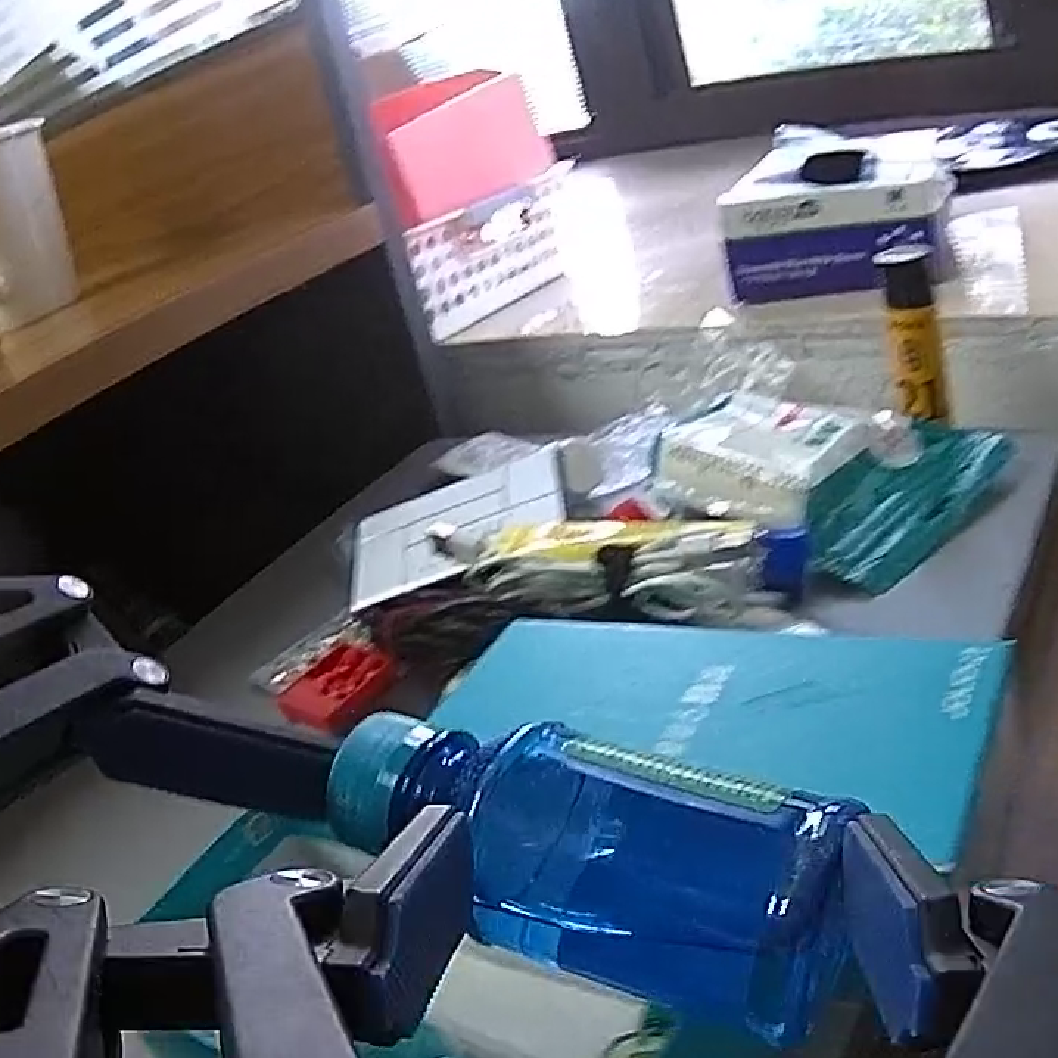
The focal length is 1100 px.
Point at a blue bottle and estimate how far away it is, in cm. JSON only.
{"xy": [641, 867], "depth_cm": 13.3}
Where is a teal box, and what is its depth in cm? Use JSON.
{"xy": [833, 719], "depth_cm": 28.4}
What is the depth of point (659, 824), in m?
0.14
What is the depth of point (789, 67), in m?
1.44
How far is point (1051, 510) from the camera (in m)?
0.48
